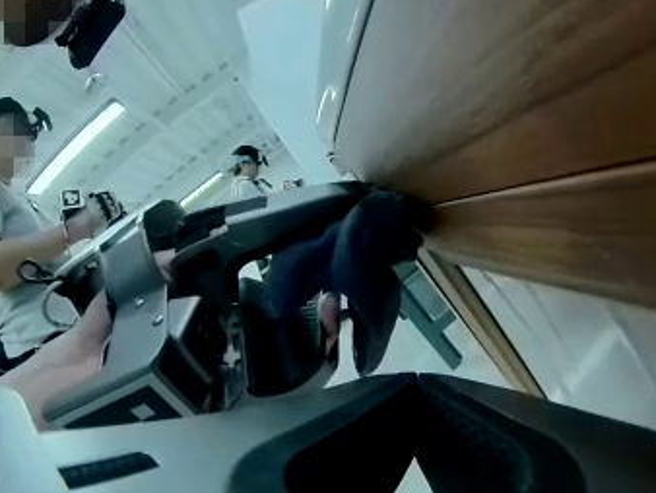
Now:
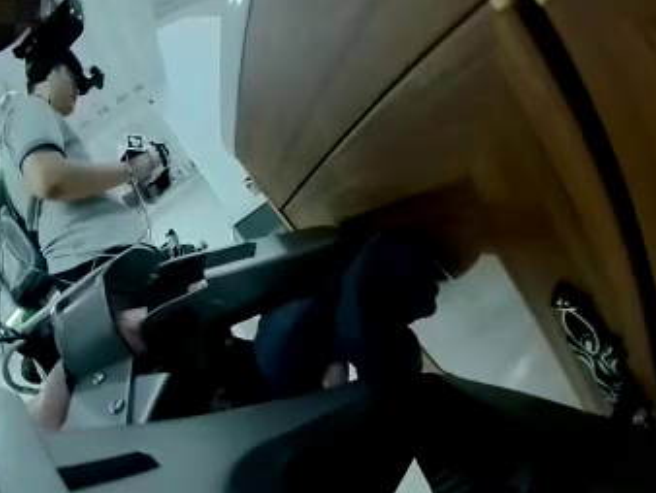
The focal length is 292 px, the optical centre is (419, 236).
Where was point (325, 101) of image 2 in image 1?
[540, 111]
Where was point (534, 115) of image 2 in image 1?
moved
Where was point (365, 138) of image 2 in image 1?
[613, 188]
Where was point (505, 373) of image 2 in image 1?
hidden
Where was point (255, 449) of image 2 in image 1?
on the gripper
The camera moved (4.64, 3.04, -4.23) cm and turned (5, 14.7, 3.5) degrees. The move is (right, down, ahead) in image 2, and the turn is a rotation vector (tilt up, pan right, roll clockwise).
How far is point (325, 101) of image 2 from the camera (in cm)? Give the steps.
In image 1: (540, 111)
Lens distortion: too large to triangulate
Depth ~ 10.8 cm
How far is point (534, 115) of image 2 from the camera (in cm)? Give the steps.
In image 1: it moved, so can't triangulate
Depth ~ 6.2 cm
